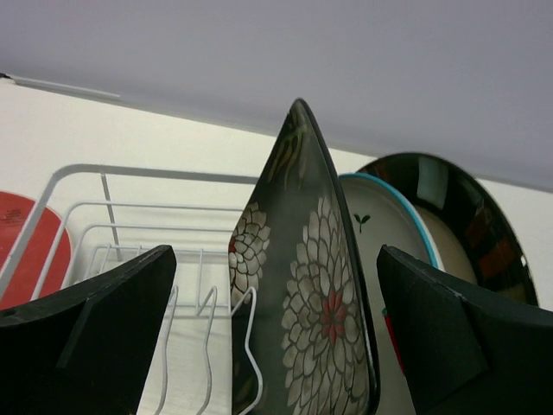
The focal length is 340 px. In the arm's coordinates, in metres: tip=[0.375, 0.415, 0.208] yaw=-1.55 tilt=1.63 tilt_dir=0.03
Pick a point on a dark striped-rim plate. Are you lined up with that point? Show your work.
Dark striped-rim plate: at (462, 212)
Spot straight below the gripper: (242, 372)
Offset right in the picture ≈ 0.104 m
Offset up in the picture ≈ 0.038 m
Picture right, in the arm's axes = (cos(yaw), sin(yaw)) = (cos(-1.55), sin(-1.55)) = (0.021, -1.000)
Picture up, in the arm's axes = (-sin(yaw), cos(yaw)) = (1.000, 0.021)
Move = offset right × picture right + offset up × picture up = 0.104 × (0.021, -1.000) + 0.038 × (1.000, 0.021) = (0.040, -0.103) m
Goal = tip + move = (0.375, 0.415) + (0.040, -0.103) = (0.415, 0.312) m
Length of the move = √(0.040² + (-0.103)²) = 0.110 m
Lined up (within 0.02 m)? 0.110 ≥ 0.02, so no
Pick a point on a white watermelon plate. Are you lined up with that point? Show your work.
White watermelon plate: at (384, 229)
Spot straight below the gripper: (242, 372)
Offset right in the picture ≈ 0.068 m
Offset up in the picture ≈ 0.039 m
Picture right, in the arm's axes = (cos(yaw), sin(yaw)) = (cos(-1.55), sin(-1.55)) = (0.021, -1.000)
Picture up, in the arm's axes = (-sin(yaw), cos(yaw)) = (1.000, 0.021)
Move = offset right × picture right + offset up × picture up = 0.068 × (0.021, -1.000) + 0.039 × (1.000, 0.021) = (0.040, -0.067) m
Goal = tip + move = (0.375, 0.415) + (0.040, -0.067) = (0.415, 0.348) m
Length of the move = √(0.040² + (-0.067)²) = 0.078 m
Lined up (within 0.02 m)? 0.078 ≥ 0.02, so no
